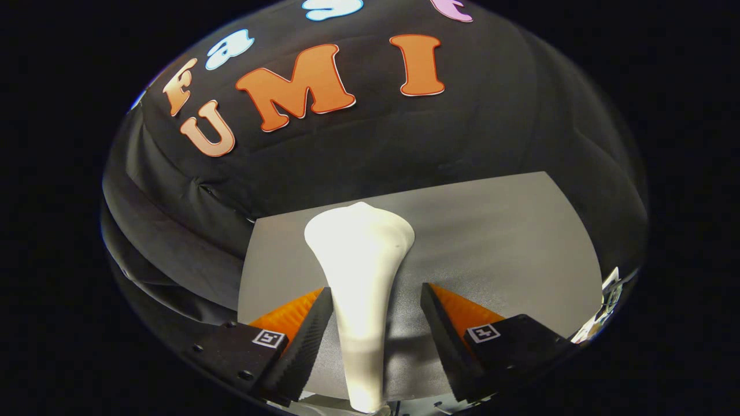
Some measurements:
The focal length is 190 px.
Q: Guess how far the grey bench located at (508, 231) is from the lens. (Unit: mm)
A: 170 millimetres.
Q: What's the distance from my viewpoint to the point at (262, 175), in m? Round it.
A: 0.79 metres.
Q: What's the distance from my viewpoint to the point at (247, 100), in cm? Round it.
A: 45 centimetres.
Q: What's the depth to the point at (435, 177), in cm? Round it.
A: 94 centimetres.
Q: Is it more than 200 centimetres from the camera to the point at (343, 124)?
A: No.
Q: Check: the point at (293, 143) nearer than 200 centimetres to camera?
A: Yes.
